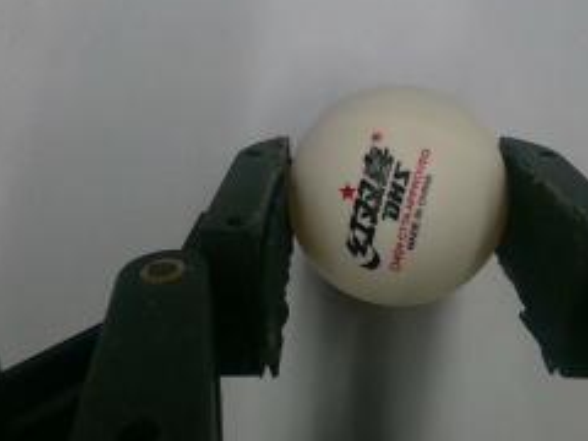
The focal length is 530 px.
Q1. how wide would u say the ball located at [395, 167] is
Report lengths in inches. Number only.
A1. 1.3

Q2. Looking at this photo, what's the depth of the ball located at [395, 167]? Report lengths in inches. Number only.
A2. 2.9

